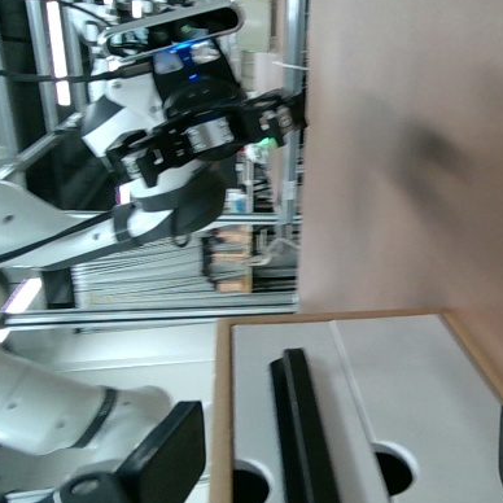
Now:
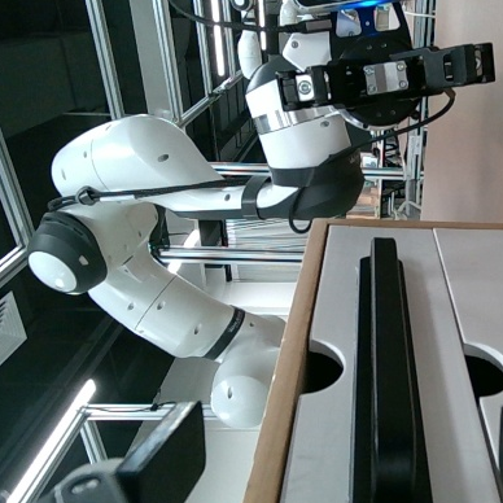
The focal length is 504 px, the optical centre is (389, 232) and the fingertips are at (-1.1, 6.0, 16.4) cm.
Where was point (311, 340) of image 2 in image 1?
[236, 459]
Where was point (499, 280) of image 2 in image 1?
[395, 372]
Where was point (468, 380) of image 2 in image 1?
[382, 479]
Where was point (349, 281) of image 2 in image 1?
[262, 389]
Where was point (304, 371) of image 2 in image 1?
[232, 493]
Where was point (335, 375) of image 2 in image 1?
[263, 493]
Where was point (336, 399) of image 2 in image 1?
out of view
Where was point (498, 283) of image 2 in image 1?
[395, 375]
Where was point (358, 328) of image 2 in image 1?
[279, 441]
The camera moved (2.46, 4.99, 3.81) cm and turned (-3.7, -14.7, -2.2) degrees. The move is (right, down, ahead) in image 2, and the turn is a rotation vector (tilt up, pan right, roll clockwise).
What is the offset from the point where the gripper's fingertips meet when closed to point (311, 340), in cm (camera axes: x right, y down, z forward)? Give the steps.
In image 1: (236, 459)
Lens distortion: small
Without the rotation = (236, 459) rotated by (3.7, 14.7, 2.2) degrees = (365, 409)
Shift in y = 409 - 340 = 69 px
Pixels from centre = 409 - 232 = 177 px
Depth = (focal length · move down - pixels from centre · move ahead) / shift = (504 · 4.99 - 177 · 3.81) / 69 = (2514.96 - 674.37) / 69 = 1840.59 / 69 = 26.7 cm
Right of the camera = (x - centre x) · depth / focal length = (311 - 389) · 26.7 / 504 = -4.1 cm
Down from the camera = (y - centre y) · depth / focal length = (340 - 232) · 26.7 / 504 = 5.7 cm
Offset = (right, down, depth) - fingertips = (-4.1, 5.7, 26.7) - (-1.1, 6.0, 16.4) = (-3.0, -0.3, 10.3) cm
Would closing now pinch that exact spot? no
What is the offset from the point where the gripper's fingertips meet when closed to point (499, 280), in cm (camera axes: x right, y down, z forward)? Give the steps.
In image 1: (395, 372)
Lens distortion: small
Without the rotation = (395, 372) rotated by (3.7, 14.7, 2.2) degrees = (522, 344)
Shift in y = 344 - 280 = 64 px
Pixels from centre = 344 - 232 = 112 px
Depth = (focal length · move down - pixels from centre · move ahead) / shift = (504 · 4.99 - 112 · 3.81) / 64 = (2514.96 - 426.72) / 64 = 2088.24 / 64 = 32.6 cm
Right of the camera = (x - centre x) · depth / focal length = (499 - 389) · 32.6 / 504 = 7.1 cm
Down from the camera = (y - centre y) · depth / focal length = (280 - 232) · 32.6 / 504 = 3.1 cm
Offset = (right, down, depth) - fingertips = (7.1, 3.1, 32.6) - (-1.1, 6.0, 16.4) = (8.2, -2.9, 16.2) cm
Would closing now pinch that exact spot? no
